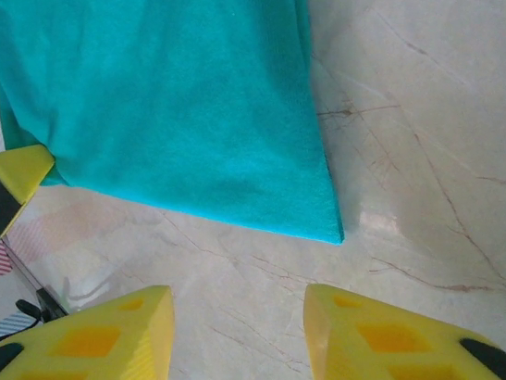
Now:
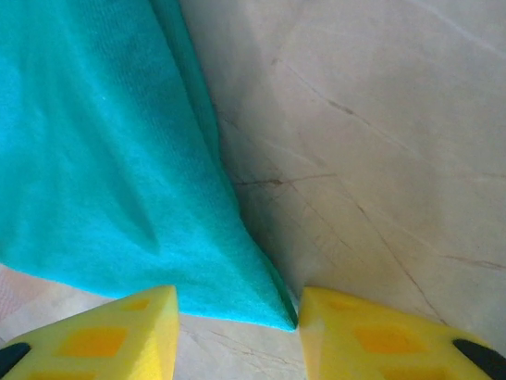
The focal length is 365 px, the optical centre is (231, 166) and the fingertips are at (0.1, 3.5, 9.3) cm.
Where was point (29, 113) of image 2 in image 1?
[143, 39]
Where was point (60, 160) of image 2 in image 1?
[164, 79]
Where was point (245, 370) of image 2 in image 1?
[277, 294]
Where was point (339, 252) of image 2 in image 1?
[389, 175]
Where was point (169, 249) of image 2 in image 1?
[249, 158]
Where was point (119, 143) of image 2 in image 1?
[231, 57]
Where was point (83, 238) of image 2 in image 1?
[167, 151]
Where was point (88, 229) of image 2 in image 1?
[174, 141]
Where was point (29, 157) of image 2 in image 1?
[131, 79]
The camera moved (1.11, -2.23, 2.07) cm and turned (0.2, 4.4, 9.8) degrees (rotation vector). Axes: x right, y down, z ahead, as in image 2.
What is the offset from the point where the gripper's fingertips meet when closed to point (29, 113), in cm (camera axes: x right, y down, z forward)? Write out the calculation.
Match in image 1: (143, 39)
Lens distortion: small
With the camera's turn undone = (143, 39) rotated by (-0.2, -4.4, -9.8) degrees = (92, 57)
Parallax in x = 92 - 29 = 63 px
Pixels from centre = 92 - 231 = -139 px
Depth = (focal length * move right - pixels from centre * move ahead) / parallax = (365 * 1.11 - (-139) * 2.07) / 63 = (405.15 - (-287.73)) / 63 = 692.88 / 63 = 11.0 cm
Right of the camera = (x - centre x) * depth / focal length = (29 - 231) * 11.0 / 365 = -6.1 cm
Down from the camera = (y - centre y) * depth / focal length = (113 - 166) * 11.0 / 365 = -1.6 cm
From the fingertips = (right, down, depth) - fingertips = (-6.1, -1.6, 11.0) - (0.1, 3.5, 9.3) = (-6.2, -5.1, 1.7) cm
Between the fingers? no
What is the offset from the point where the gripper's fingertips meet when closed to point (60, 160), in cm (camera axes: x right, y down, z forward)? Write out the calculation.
Match in image 1: (164, 79)
Lens distortion: small
With the camera's turn undone = (164, 79) rotated by (-0.2, -4.4, -9.8) degrees = (121, 94)
Parallax in y = 94 - 160 = -66 px
Pixels from centre = 94 - 166 = -72 px
Depth = (focal length * move down - pixels from centre * move ahead) / parallax = (365 * (-2.23) - (-72) * 2.07) / (-66) = (-813.95 - (-149.04)) / (-66) = -664.91 / (-66) = 10.1 cm
Right of the camera = (x - centre x) * depth / focal length = (60 - 231) * 10.1 / 365 = -4.7 cm
Down from the camera = (y - centre y) * depth / focal length = (160 - 166) * 10.1 / 365 = -0.2 cm
From the fingertips = (right, down, depth) - fingertips = (-4.7, -0.2, 10.1) - (0.1, 3.5, 9.3) = (-4.8, -3.7, 0.8) cm
Between the fingers? no
